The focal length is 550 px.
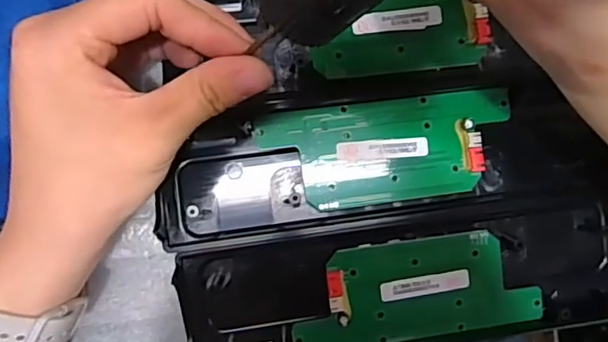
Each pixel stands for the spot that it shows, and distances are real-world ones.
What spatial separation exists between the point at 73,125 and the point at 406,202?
0.167 m

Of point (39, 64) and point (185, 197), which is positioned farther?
point (185, 197)

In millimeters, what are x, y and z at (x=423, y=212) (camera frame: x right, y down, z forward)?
(66, 23, 295)

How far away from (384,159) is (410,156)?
0.014m

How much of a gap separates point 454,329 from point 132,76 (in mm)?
210

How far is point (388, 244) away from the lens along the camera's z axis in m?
0.291

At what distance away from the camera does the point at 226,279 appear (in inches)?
11.55

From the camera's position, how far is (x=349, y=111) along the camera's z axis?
29.1 cm

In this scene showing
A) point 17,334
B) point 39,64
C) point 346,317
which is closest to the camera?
point 39,64

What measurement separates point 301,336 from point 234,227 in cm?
6.8

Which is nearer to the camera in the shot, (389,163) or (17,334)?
(17,334)

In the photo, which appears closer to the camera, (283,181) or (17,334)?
(17,334)

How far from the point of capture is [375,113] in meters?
0.290

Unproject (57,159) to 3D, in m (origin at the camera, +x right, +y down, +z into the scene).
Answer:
(-0.089, -0.004, 0.209)

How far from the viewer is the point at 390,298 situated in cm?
28.8

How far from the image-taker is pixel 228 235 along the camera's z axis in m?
0.292

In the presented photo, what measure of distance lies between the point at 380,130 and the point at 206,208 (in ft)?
0.330

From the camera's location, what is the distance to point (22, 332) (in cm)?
23.1

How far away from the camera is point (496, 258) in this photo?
28.8 cm

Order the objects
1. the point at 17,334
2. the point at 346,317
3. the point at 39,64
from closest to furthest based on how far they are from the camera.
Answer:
the point at 39,64
the point at 17,334
the point at 346,317

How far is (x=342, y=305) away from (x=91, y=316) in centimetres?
13.1

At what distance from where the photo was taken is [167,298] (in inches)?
11.53

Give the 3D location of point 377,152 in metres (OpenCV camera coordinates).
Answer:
(0.040, -0.010, 0.288)
